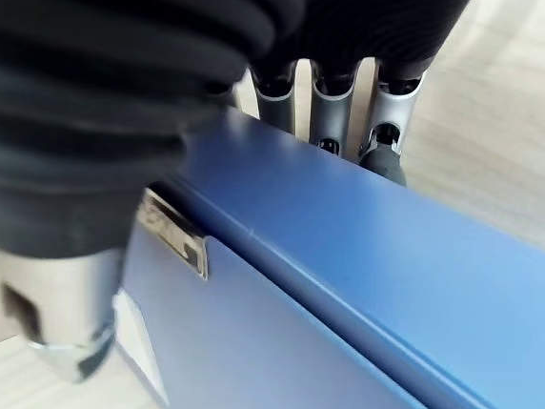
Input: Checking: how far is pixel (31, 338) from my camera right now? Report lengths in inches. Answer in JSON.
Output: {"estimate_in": 3}
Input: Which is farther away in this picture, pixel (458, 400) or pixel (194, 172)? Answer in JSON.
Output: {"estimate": "pixel (194, 172)"}
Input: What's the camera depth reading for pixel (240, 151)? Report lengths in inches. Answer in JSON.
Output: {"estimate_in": 4}
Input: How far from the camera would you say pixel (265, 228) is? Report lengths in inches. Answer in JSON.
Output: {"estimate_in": 3}
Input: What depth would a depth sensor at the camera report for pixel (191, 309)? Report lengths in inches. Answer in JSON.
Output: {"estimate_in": 4}
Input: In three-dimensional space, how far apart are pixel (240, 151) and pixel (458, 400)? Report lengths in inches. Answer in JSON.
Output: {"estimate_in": 3}
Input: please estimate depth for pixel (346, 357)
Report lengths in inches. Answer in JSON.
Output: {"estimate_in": 3}
